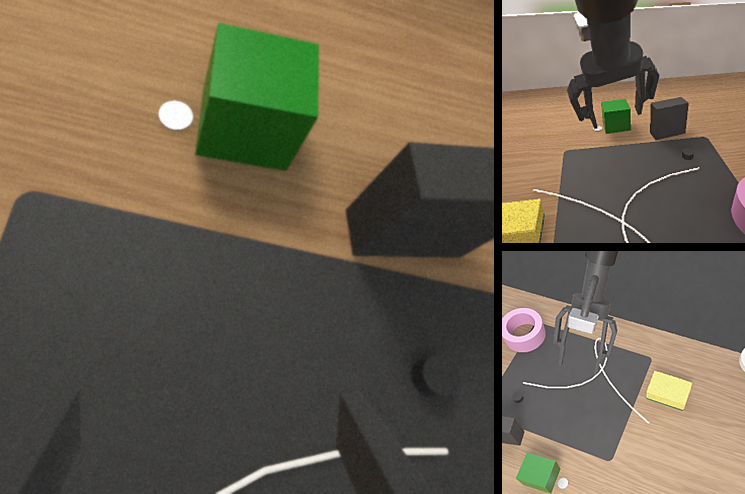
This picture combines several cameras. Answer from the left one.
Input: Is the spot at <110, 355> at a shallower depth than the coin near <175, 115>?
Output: yes
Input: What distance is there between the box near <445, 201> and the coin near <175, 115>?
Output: 19 centimetres
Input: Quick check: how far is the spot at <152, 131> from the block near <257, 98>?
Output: 9 centimetres
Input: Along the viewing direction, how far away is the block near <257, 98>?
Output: 29 centimetres
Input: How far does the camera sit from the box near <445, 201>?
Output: 27 centimetres
